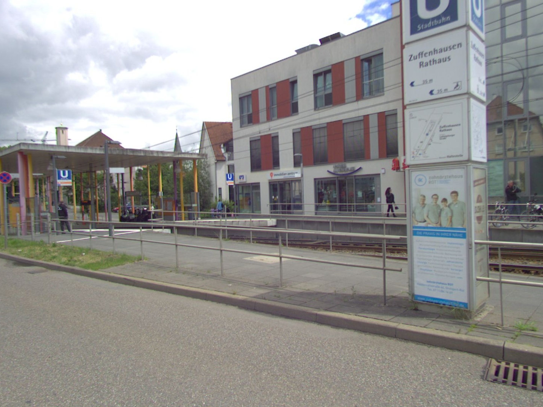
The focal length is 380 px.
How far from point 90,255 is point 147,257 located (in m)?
2.08

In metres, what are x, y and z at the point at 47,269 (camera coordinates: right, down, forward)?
(-5.84, 1.66, 9.52)

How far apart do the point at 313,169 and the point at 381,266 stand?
2084 centimetres

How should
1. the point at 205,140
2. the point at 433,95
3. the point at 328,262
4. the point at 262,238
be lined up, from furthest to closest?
1. the point at 205,140
2. the point at 262,238
3. the point at 328,262
4. the point at 433,95

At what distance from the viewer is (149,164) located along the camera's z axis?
1296 inches

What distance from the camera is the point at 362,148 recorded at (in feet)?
84.8

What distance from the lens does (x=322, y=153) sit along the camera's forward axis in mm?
28097

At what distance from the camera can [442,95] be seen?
4.59m

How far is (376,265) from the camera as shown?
26.8ft

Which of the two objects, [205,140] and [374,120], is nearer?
[374,120]

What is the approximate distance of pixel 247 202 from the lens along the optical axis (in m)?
40.9

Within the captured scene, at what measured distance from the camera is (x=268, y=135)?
31.6 m

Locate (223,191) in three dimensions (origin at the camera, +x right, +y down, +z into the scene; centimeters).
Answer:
(-649, -158, 5123)

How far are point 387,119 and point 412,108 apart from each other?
21002 mm

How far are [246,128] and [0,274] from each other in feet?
85.0

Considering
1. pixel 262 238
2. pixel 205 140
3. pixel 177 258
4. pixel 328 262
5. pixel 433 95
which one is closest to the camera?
pixel 433 95

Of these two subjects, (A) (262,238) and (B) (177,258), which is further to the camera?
(A) (262,238)

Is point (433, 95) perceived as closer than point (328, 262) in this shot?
Yes

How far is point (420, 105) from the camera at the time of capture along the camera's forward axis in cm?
476

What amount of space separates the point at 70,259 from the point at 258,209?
98.4ft

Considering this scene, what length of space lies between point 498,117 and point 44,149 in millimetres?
25387

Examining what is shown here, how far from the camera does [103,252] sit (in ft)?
36.8

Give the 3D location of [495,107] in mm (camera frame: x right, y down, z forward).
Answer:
(11546, -4850, 20127)
